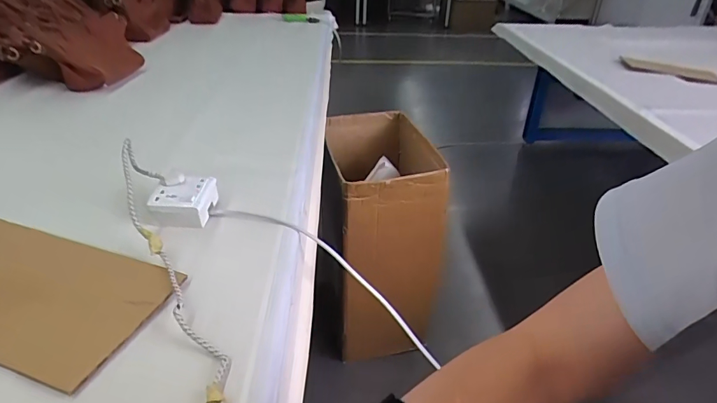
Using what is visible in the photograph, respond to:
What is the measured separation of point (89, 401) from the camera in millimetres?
452

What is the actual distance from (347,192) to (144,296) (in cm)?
63.8

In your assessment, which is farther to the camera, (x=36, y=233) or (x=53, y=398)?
(x=36, y=233)

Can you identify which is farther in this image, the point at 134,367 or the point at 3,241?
the point at 3,241

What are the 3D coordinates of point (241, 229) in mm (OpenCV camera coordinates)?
(-192, 46, 719)

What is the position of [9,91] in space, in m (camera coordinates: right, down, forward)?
(-1.131, -0.356, 1.422)

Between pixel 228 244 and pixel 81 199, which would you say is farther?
pixel 81 199

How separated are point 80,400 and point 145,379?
62 millimetres

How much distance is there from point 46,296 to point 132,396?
0.205 meters

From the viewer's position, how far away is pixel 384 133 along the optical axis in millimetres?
1466

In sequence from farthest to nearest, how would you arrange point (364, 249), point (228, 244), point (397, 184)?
point (364, 249) → point (397, 184) → point (228, 244)

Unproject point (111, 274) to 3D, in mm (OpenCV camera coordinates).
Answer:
(-332, 98, 591)

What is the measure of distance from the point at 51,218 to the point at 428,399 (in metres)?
1.797

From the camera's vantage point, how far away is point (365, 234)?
4.160 ft

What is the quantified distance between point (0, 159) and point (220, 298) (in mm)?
1455

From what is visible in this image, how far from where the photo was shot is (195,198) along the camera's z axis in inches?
27.80

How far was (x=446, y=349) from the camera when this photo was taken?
1.667m

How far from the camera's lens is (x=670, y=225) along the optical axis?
214 mm

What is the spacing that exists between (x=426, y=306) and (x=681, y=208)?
4.617 ft

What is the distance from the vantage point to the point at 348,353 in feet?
4.938

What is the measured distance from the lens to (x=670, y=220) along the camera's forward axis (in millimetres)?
215

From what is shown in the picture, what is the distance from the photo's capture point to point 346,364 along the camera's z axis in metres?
1.517

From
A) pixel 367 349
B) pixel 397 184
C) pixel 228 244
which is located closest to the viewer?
pixel 228 244
